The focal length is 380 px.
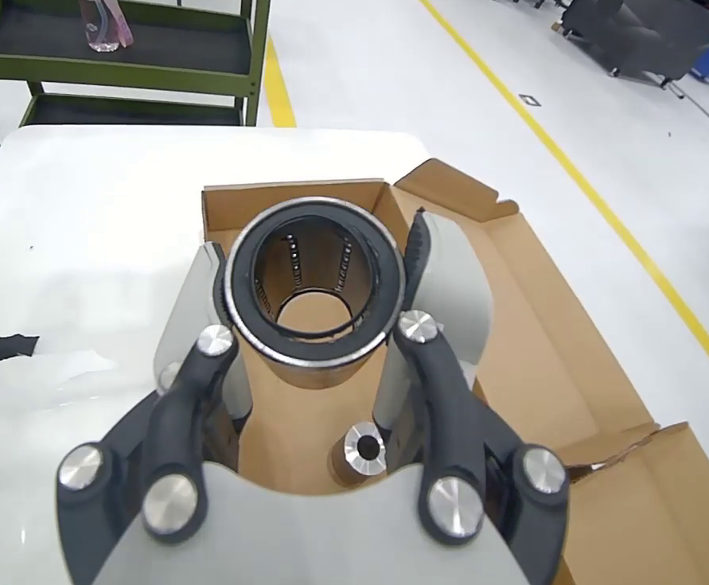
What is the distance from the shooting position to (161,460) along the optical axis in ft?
0.217

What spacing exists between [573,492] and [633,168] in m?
2.165

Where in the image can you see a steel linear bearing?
(314, 292)

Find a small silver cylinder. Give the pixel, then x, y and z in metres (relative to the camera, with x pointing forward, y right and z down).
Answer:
(363, 450), at (0.303, 0.005, 0.120)

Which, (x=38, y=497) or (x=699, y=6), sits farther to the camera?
(x=699, y=6)

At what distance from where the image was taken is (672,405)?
1.190 m

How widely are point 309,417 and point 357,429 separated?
0.061 meters

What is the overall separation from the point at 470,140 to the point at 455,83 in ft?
1.664

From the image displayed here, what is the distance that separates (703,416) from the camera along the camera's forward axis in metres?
1.195

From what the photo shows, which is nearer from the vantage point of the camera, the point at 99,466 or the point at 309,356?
the point at 99,466

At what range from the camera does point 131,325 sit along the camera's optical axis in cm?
35.3

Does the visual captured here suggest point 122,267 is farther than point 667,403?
No

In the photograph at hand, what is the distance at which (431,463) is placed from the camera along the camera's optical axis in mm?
69

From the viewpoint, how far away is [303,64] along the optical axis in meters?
1.701

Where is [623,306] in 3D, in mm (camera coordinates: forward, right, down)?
(1352, 935, 52)

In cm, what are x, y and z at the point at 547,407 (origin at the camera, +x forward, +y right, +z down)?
(41.2, 19.7, 11.9)

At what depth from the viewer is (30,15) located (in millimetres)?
777

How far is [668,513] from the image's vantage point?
38.9 cm

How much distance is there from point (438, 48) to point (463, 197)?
2.139m
